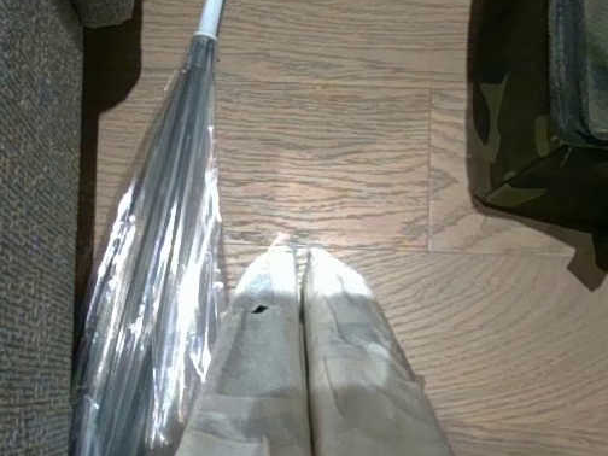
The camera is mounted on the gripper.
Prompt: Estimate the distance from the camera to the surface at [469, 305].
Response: about 62.7 centimeters

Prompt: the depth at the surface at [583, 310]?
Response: about 63.4 centimeters

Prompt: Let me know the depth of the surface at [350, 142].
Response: about 64.6 centimeters

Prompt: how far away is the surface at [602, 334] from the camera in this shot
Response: about 63.2 centimeters

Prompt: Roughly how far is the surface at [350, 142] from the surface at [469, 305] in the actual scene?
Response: about 16.0 centimeters

